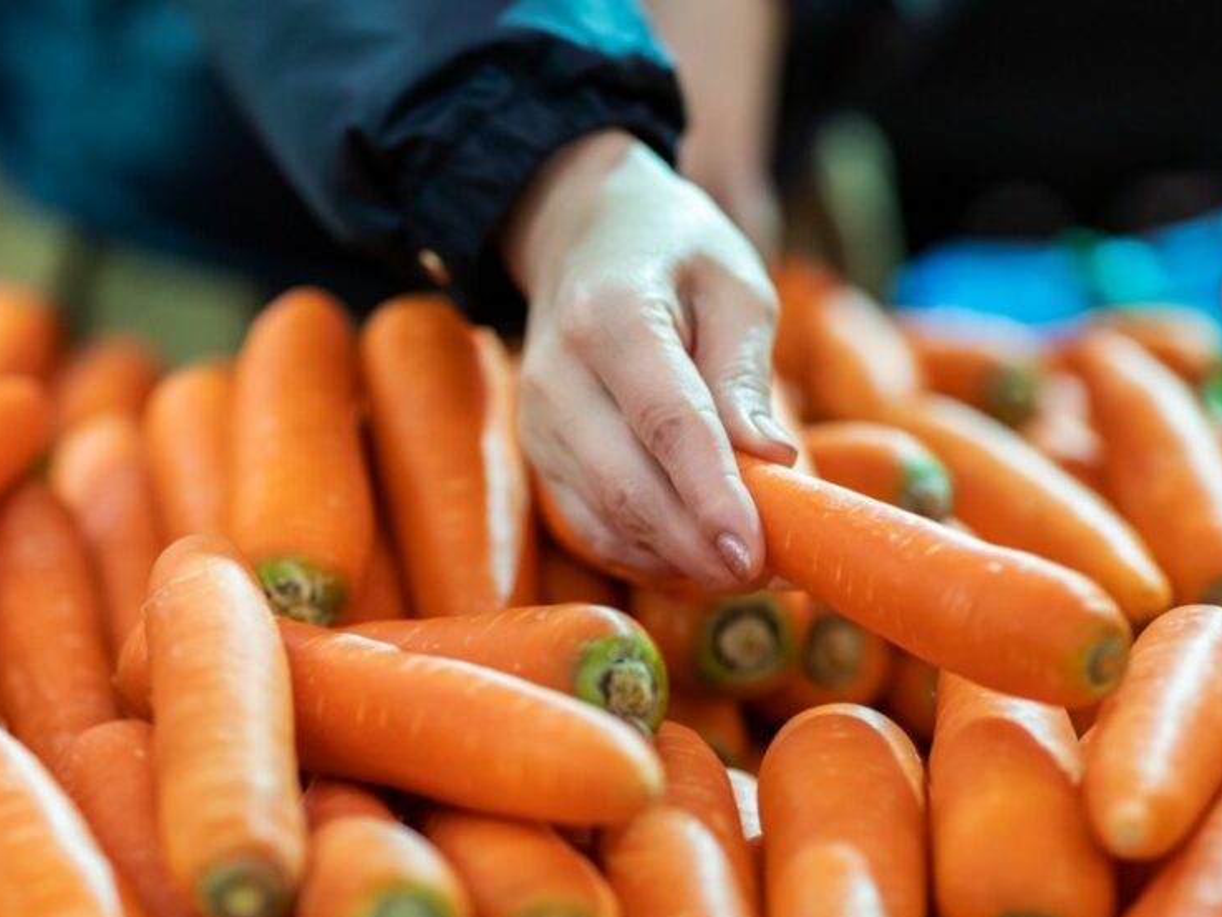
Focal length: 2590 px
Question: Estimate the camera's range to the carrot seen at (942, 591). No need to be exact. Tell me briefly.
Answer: In camera coordinates, the carrot seen at (942, 591) has a depth of 87 centimeters.

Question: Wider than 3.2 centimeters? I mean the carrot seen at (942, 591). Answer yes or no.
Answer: yes

